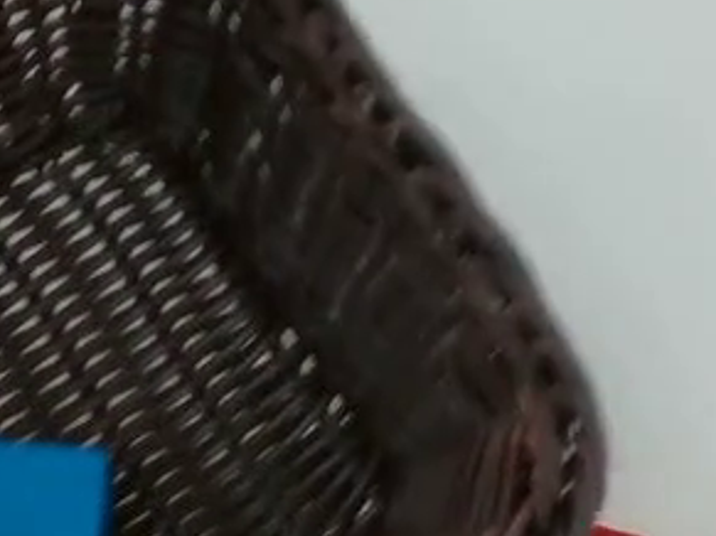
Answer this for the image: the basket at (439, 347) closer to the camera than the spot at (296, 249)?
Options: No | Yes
Yes
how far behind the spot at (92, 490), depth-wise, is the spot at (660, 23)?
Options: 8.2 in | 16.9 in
8.2 in
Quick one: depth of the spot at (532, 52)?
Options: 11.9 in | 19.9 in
19.9 in
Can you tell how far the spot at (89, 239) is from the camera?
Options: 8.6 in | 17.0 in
17.0 in
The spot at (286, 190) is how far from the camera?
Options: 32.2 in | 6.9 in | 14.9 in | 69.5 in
14.9 in
